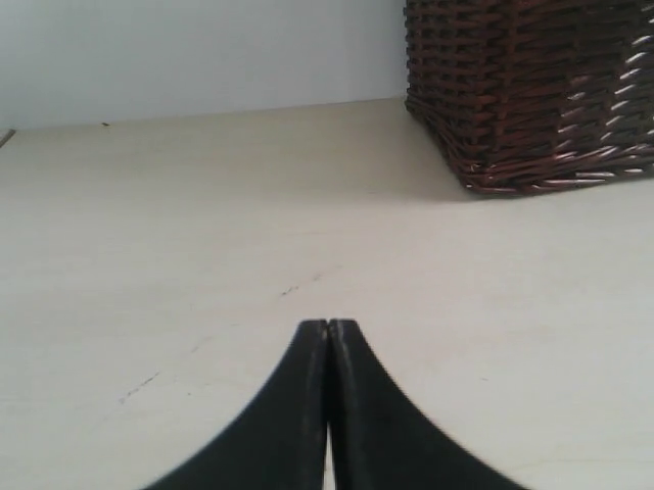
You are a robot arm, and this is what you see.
<question>Need the closer of point [643, 413] and point [234, 94] to the camera. Reply in plain English.</question>
<answer>That would be point [643, 413].</answer>
<question>Point [334, 260] farther than point [117, 356] by? Give it in inches. Roughly is fine. Reply in plain English.</question>
<answer>3 inches farther.</answer>
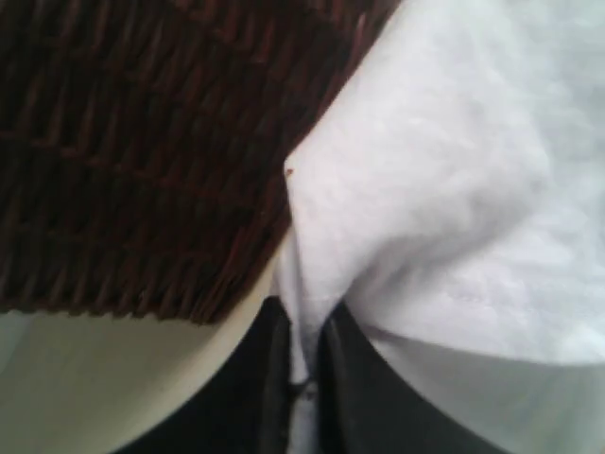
<question>Need the closer of point [189, 342] and point [177, 422] to the camera. Reply in plain English.</question>
<answer>That would be point [177, 422].</answer>
<question>Point [22, 388] farther than point [565, 364] by? Give it in inches. Roughly is fine. Reply in plain English.</question>
<answer>13 inches farther.</answer>
